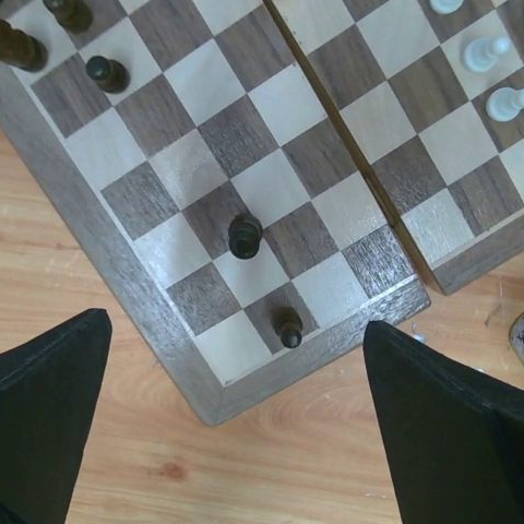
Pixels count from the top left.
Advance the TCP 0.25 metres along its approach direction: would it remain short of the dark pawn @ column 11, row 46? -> no
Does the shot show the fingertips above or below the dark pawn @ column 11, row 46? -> below
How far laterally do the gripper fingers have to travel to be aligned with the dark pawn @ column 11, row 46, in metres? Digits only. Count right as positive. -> -0.098
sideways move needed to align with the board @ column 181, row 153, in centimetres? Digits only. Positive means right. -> -2.9
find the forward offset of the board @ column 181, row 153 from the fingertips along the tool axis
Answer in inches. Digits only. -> 4.5
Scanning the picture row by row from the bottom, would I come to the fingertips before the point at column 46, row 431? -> no
